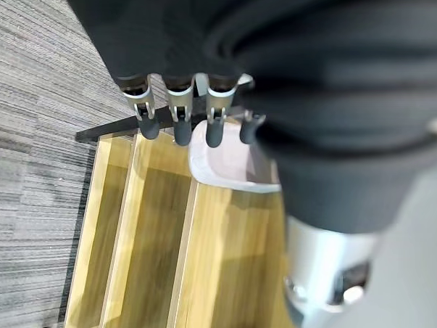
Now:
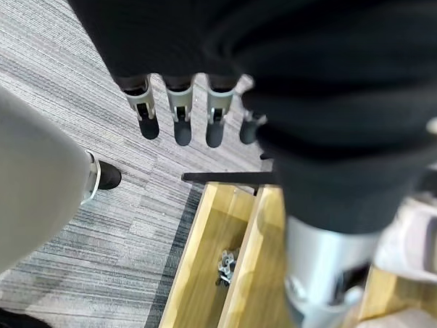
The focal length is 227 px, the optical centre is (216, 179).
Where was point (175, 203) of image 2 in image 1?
[73, 166]
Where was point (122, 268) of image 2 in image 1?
[22, 241]
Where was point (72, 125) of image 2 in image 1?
out of view
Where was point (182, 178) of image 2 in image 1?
[76, 139]
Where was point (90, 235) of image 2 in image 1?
out of view
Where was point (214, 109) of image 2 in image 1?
on the gripper
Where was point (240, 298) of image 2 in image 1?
[138, 241]
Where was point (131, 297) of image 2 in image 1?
[41, 267]
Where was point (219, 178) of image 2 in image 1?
[108, 133]
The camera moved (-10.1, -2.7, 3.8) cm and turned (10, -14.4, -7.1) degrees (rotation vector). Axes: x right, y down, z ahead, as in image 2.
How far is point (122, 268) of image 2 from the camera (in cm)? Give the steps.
Match in image 1: (22, 241)
Lens distortion: small
With the camera's turn undone = (22, 241) rotated by (-10, 14.4, 7.1) degrees = (91, 253)
Shift in x = 91 - 122 = -31 px
Pixels from centre = 91 - 216 = -125 px
Depth = (focal length * move right - pixels from centre * move ahead) / shift = (227 * (-10.1) - (-125) * 3.8) / (-31) = (-2292.7 - (-475)) / (-31) = -1817.7 / (-31) = 58.6 cm
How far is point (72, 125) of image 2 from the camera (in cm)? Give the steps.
Match in image 1: out of view, so can't triangulate
Estimated depth ≈ 50.9 cm
